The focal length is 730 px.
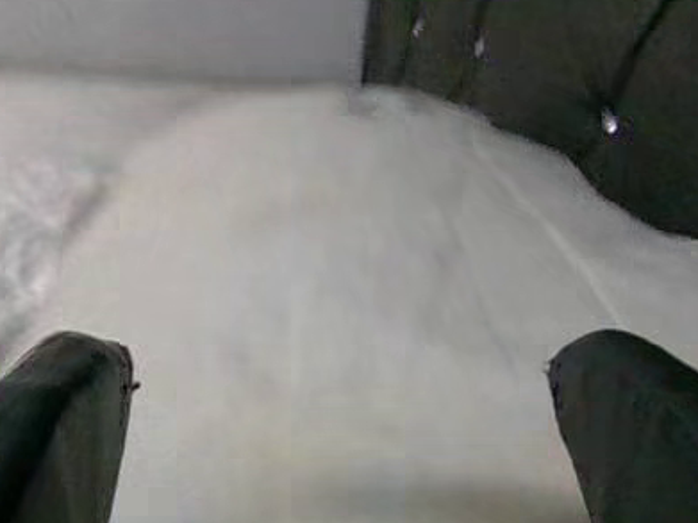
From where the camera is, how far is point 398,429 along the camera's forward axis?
180mm

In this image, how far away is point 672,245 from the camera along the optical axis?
0.265m

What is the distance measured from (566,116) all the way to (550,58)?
0.183ft

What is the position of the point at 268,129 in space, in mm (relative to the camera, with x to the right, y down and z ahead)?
(-44, -71, 394)

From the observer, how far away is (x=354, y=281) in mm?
232

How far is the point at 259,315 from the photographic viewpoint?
8.85 inches

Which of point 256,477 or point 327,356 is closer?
point 256,477

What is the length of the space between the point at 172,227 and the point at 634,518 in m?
0.251

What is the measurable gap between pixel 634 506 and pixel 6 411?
2.74 inches

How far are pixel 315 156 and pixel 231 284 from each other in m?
0.110

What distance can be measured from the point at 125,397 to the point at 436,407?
3.97 inches

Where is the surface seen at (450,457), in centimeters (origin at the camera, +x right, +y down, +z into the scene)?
(2.4, 4.7, 17.2)

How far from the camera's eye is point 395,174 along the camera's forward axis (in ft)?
0.997

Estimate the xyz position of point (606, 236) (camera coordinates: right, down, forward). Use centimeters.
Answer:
(8.9, -0.8, 26.1)

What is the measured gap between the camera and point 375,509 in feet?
0.549

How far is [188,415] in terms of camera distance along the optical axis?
0.643 feet

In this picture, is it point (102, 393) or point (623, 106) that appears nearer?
point (102, 393)

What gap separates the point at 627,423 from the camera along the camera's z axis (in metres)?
0.087

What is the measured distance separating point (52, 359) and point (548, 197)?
0.800 ft

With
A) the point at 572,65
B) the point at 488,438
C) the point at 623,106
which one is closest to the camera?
the point at 488,438

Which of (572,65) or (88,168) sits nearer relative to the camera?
(572,65)

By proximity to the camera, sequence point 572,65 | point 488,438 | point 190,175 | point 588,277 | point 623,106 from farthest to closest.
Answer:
point 572,65
point 623,106
point 190,175
point 588,277
point 488,438

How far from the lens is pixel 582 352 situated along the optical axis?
0.100 metres
